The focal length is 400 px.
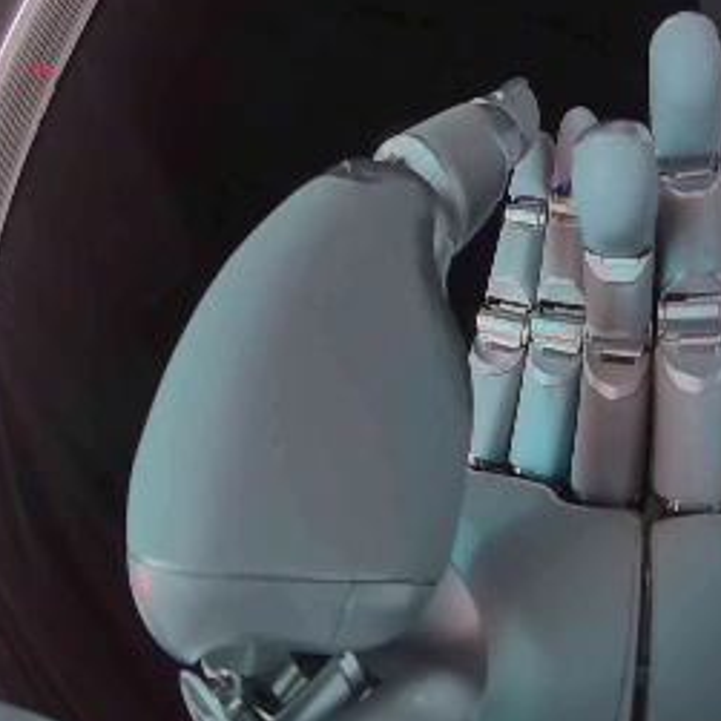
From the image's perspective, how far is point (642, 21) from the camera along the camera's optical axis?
0.461 meters

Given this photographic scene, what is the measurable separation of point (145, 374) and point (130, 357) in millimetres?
52

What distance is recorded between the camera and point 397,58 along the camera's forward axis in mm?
605

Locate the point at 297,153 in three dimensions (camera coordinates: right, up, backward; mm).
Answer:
(-124, 296, -667)

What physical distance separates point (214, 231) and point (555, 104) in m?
0.662

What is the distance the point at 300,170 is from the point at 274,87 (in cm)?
16.3

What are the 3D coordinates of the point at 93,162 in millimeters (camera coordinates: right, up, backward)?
(-697, 349, -820)

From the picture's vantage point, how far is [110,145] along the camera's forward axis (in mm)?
803

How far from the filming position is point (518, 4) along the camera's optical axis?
53.3cm

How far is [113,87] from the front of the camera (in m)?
0.804

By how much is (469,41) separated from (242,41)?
483 mm

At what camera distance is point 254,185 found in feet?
2.272

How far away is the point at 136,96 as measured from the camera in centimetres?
78.0

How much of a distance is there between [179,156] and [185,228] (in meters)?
0.132

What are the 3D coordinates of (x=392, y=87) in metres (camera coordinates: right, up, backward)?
(0.046, 0.383, -0.611)

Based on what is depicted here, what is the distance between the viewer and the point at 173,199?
747mm

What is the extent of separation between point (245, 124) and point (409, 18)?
0.362m

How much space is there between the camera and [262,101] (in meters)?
0.684
